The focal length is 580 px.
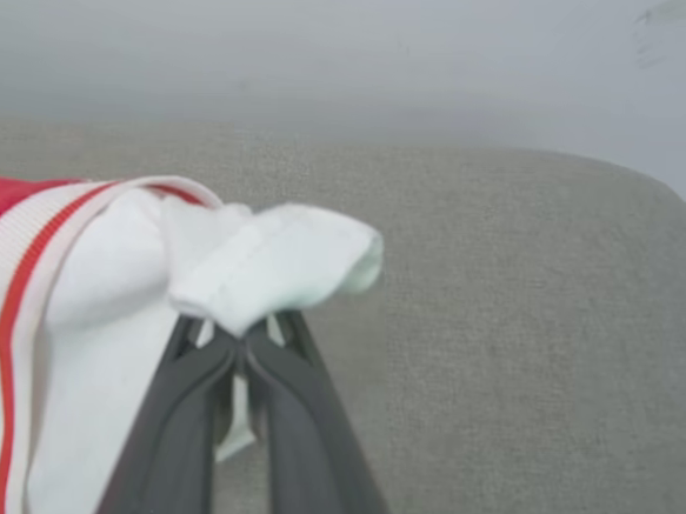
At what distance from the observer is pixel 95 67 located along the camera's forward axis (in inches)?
20.35

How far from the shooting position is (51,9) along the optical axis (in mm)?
462

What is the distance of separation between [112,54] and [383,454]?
428 millimetres

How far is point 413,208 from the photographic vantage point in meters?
0.389

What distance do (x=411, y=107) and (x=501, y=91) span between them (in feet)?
0.279

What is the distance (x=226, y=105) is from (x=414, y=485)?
41.5 centimetres

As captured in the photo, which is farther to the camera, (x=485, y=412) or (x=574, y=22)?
(x=574, y=22)

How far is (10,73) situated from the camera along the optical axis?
20.10 inches

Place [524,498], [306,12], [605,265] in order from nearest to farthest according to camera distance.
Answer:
[524,498] → [605,265] → [306,12]

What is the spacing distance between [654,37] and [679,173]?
212 millimetres

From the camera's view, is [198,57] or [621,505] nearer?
[621,505]

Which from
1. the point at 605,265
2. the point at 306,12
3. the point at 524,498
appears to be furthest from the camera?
the point at 306,12

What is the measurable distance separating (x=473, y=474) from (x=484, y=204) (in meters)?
0.180

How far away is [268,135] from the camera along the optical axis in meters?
0.407

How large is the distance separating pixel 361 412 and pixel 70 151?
25.5 cm

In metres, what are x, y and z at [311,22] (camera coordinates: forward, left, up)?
(0.502, 0.028, 0.206)

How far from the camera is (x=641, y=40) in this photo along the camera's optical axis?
550mm

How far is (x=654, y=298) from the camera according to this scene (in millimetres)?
388

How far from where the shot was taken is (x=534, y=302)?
1.192 ft

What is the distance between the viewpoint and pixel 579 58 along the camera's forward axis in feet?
1.840

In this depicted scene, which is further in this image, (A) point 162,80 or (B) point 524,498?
(A) point 162,80

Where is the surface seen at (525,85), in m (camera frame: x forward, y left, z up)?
(0.581, -0.170, 0.164)

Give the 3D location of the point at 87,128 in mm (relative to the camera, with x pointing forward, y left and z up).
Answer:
(385, 182, 93)
